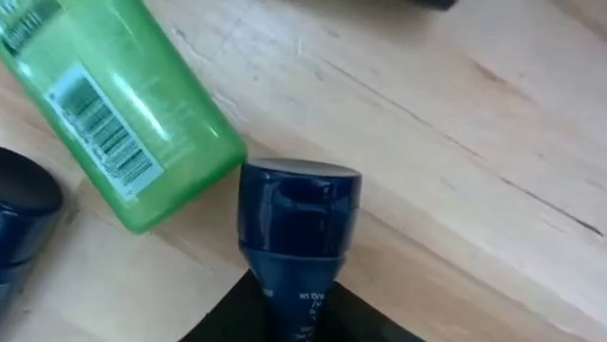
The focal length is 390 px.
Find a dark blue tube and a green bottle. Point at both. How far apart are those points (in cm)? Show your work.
Dark blue tube: at (293, 234), depth ≈ 8.1 cm
Green bottle: at (98, 102), depth ≈ 8.7 cm
Gap across the image ≈ 5.2 cm
Depth gap = 8.7 − 8.1 = 0.6 cm
Distance = √(gap across the image² + depth gap²) = √(5.2² + 0.6²) = 5.2 cm
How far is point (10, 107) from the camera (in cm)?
11.3
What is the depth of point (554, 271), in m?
0.120
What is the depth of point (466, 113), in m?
0.113
